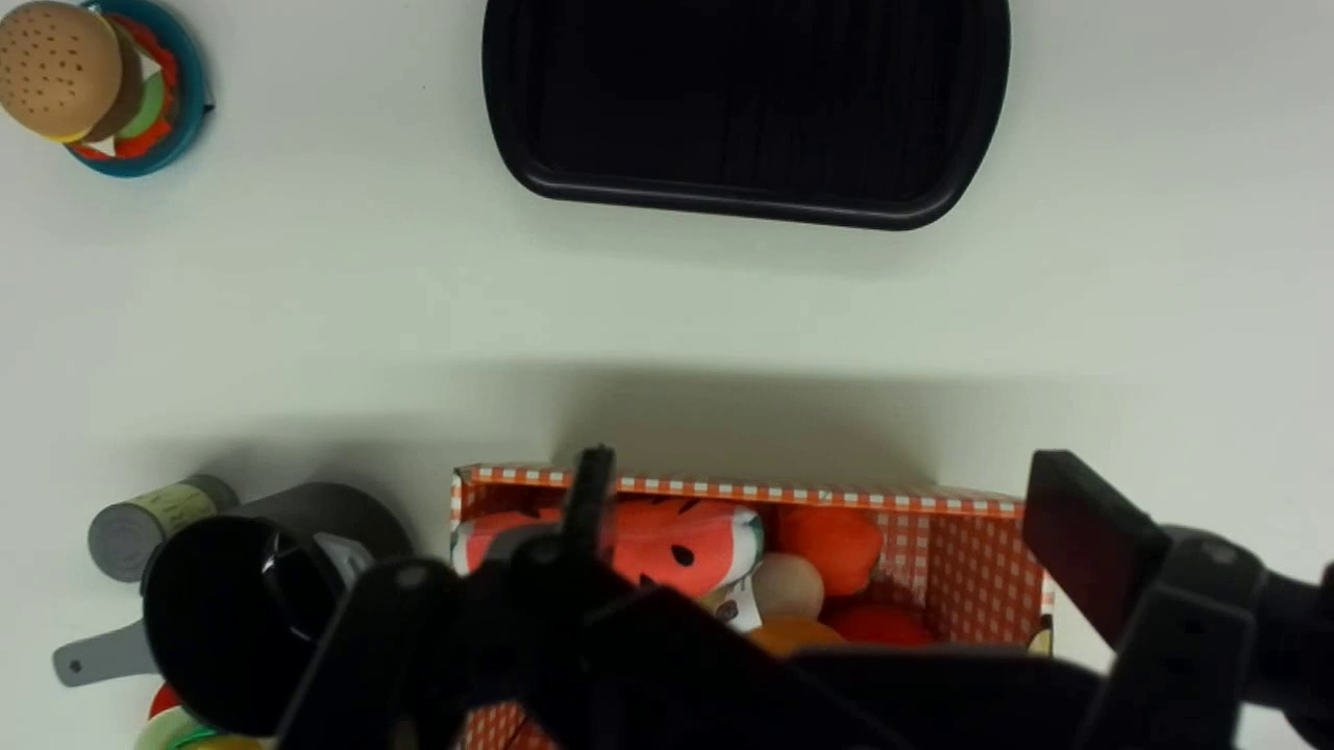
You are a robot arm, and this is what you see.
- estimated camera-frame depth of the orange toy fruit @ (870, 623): 15.0 inches
